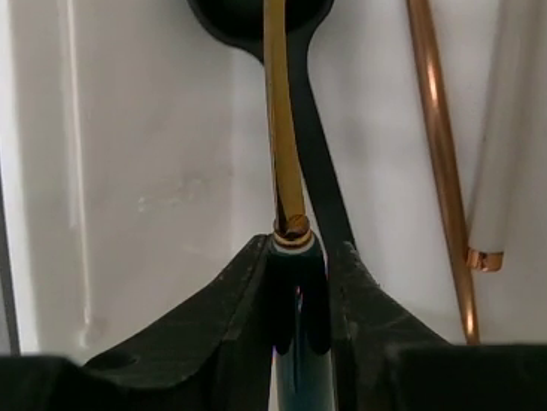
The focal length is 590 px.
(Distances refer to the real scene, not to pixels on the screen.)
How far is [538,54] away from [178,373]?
0.139 metres

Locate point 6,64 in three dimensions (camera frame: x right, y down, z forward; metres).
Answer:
(-0.059, -0.032, 0.134)

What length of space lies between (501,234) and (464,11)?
0.069 meters

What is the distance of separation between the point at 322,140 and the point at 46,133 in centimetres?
8.4

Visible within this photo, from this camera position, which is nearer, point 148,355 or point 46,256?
point 148,355

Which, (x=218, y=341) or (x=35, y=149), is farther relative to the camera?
(x=35, y=149)

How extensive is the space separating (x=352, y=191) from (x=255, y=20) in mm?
66

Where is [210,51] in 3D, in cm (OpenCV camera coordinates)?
(-2.0, -5.1, 19.2)

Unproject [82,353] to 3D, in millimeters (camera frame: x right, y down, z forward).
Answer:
(-51, 40, 162)

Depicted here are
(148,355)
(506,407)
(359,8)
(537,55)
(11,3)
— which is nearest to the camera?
(506,407)

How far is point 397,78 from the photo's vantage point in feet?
0.596

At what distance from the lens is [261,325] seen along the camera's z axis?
0.356 ft

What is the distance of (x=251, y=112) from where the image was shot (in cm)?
20.9

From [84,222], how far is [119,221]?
0.042 ft

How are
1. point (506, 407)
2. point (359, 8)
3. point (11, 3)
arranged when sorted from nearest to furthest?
point (506, 407) → point (11, 3) → point (359, 8)

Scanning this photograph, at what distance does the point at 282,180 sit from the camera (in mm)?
129

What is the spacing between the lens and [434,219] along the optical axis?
7.37 inches

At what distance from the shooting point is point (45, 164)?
0.144 metres

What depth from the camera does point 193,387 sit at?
0.058 m

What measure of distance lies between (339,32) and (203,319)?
4.87 inches

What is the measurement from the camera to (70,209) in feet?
0.497

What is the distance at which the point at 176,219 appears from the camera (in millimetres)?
189

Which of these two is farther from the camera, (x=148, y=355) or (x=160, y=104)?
(x=160, y=104)
